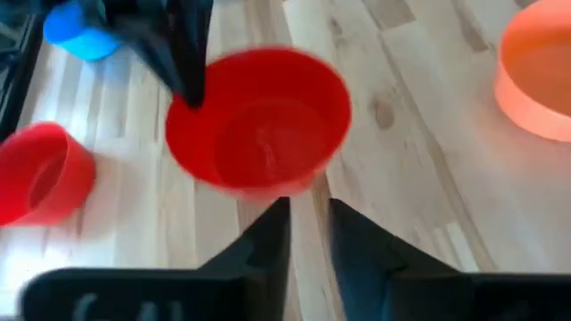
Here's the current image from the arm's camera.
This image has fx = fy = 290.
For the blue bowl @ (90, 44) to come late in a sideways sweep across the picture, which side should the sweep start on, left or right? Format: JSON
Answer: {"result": "right"}
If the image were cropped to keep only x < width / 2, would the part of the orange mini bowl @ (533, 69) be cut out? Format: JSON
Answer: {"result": "yes"}
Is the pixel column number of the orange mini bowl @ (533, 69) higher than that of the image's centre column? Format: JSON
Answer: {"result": "yes"}
